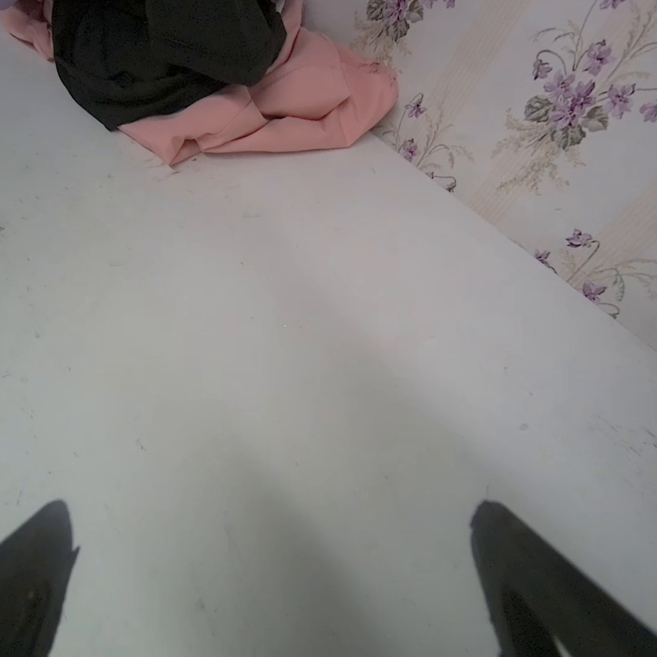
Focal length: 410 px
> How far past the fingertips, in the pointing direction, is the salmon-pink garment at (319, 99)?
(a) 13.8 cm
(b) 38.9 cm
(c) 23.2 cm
b
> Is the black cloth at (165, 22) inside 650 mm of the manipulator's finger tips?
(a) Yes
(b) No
a
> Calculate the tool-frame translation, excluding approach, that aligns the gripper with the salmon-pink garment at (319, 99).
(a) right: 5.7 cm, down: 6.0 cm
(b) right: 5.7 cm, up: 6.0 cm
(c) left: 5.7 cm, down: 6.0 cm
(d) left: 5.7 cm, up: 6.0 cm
b
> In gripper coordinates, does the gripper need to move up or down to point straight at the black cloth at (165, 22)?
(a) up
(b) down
a
